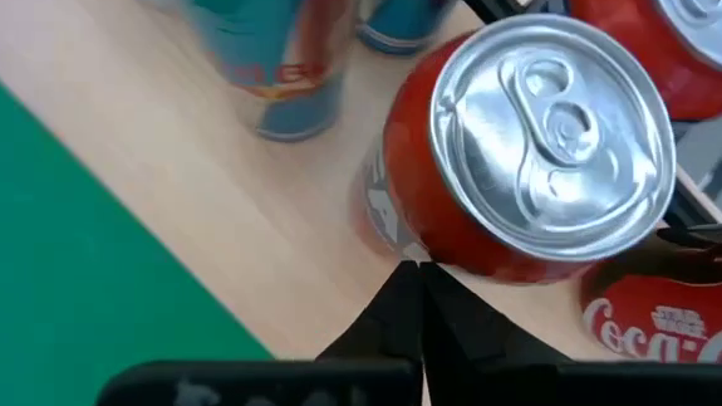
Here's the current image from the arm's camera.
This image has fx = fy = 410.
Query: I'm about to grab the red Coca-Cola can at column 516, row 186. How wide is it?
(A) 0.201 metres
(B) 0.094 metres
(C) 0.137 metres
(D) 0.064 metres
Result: D
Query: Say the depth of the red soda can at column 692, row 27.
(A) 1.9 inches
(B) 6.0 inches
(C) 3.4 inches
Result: C
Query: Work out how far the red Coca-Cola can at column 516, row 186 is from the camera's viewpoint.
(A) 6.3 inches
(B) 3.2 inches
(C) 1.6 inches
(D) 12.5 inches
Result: B
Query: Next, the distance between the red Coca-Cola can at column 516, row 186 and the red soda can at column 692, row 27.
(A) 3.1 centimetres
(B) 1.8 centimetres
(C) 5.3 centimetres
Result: C
